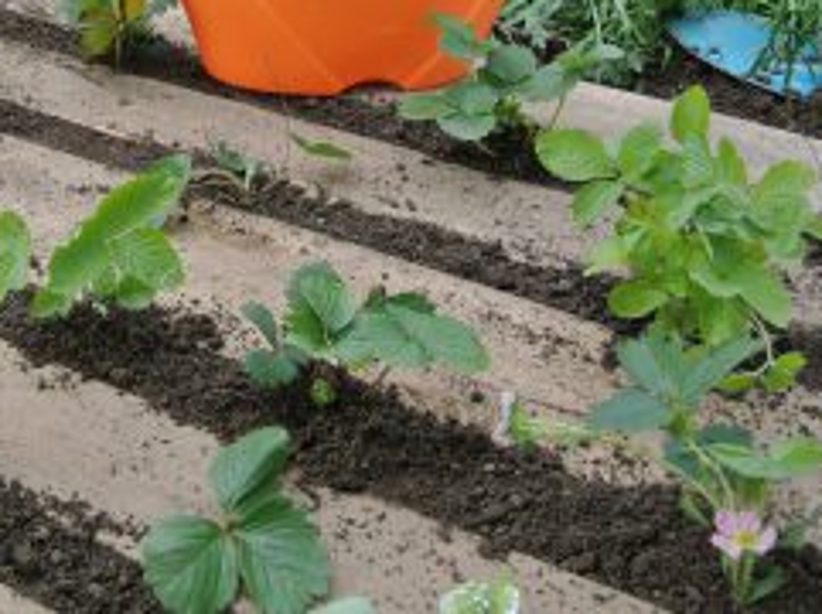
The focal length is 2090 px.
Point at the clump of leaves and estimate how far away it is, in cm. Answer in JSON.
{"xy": [694, 223], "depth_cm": 128.3}
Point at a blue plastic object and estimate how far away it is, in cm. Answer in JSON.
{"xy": [755, 56], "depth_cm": 177.8}
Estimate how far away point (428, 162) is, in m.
1.564
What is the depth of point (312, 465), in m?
1.243
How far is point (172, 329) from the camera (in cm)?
135.3
